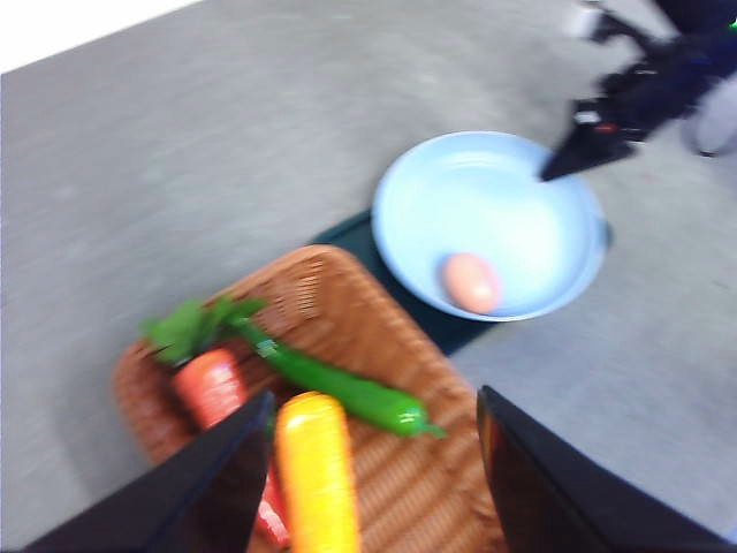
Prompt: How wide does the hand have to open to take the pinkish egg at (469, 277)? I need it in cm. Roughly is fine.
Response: 4 centimeters

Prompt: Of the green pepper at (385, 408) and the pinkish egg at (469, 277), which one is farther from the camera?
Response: the pinkish egg

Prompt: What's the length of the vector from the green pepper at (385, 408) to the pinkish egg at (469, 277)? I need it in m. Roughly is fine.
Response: 0.14 meters

